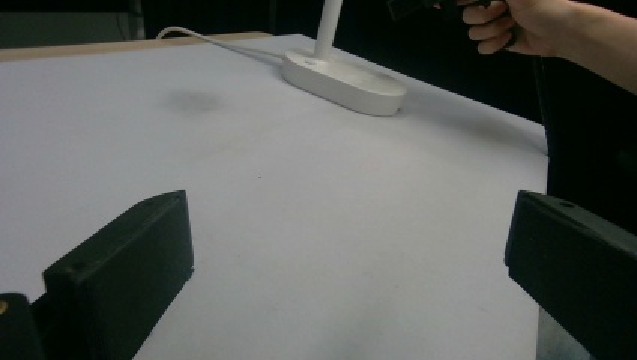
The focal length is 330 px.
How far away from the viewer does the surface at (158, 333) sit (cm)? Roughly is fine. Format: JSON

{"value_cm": 15}

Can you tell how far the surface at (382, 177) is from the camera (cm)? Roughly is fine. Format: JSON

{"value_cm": 30}

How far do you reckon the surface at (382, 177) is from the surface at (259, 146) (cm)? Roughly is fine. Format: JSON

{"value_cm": 11}

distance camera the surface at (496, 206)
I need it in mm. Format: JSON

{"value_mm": 300}

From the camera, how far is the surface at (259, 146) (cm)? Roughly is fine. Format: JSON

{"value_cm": 29}

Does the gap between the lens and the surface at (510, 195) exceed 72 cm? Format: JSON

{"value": false}

